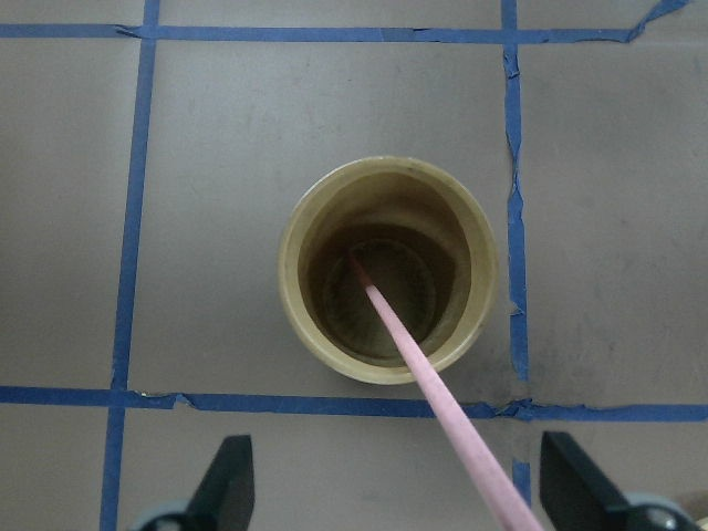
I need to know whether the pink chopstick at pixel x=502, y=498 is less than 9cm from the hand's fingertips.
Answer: Yes
